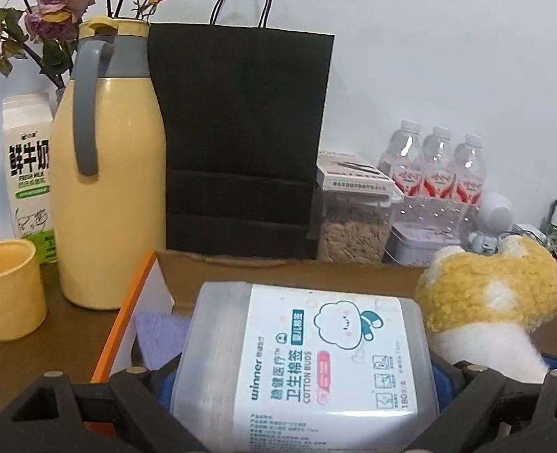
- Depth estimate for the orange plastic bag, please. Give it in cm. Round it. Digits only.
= not in this picture
- Quick one: depth of the yellow mug? Give it in cm. Round it. Digits only.
= 30
- Point to a yellow thermos jug, then give the depth in cm.
= <106, 181>, 35 centimetres
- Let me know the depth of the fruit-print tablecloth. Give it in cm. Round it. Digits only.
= not in frame
- Is there a purple cloth in view? (Y/N)
= Y
